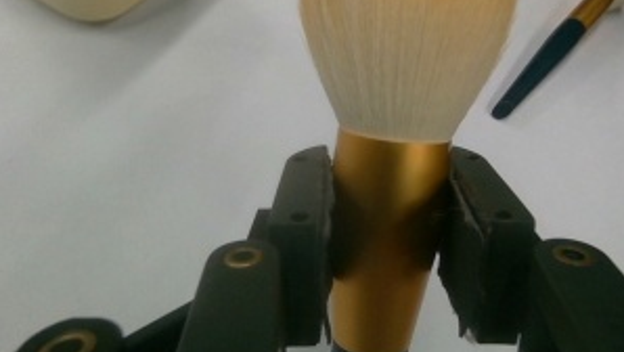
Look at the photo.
- I'd like to know the distance between the large brush located at [403, 61] and point [235, 32]. No need to be exact.
- 18 centimetres
- Checking: how far is the large brush located at [403, 61] from my camera right now? No need to be exact.
- 7 centimetres
- Tell me the distance from the viewpoint to point [235, 32]. No need to be exact.
- 23 centimetres
- Depth estimate for point [7, 42], please. No need to be exact.
- 20 centimetres
- What's the distance from my viewpoint to point [503, 210]? No need to be exact.
- 7 centimetres
